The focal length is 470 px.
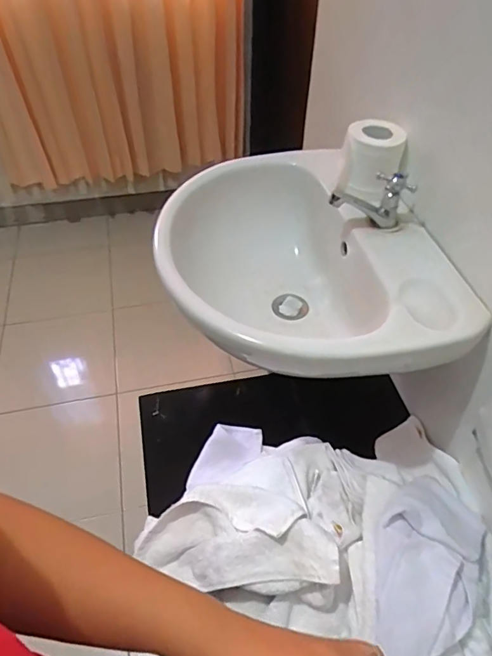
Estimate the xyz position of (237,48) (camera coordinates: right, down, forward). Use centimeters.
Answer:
(-3.1, -101.5, 171.3)

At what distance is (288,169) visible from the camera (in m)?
0.834

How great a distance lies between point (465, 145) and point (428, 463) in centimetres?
51.5

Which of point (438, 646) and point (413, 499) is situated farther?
point (413, 499)

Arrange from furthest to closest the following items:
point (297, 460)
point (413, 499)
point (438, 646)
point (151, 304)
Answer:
1. point (151, 304)
2. point (297, 460)
3. point (413, 499)
4. point (438, 646)

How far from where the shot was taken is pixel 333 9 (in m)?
1.006

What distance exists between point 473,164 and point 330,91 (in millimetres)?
580

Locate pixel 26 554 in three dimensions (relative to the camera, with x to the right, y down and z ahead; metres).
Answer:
(-0.155, 0.160, 0.334)

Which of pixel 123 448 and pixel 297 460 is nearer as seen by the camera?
pixel 297 460

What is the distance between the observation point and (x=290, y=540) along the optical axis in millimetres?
571

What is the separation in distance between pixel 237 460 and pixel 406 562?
0.314 m

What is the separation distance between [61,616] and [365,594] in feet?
1.193

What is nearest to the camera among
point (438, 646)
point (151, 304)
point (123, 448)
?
point (438, 646)

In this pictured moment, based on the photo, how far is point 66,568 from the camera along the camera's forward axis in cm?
33.2

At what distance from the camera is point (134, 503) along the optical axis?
5.215ft

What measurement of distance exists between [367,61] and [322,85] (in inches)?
5.16

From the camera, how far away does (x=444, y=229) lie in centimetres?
75.9

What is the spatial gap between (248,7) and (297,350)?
5.359 feet

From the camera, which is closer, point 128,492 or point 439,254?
point 439,254

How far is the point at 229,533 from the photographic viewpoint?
58.4cm

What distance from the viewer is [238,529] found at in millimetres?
601

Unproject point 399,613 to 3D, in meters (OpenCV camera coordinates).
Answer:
(0.176, 0.328, 0.541)

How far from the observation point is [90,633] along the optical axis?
329 millimetres
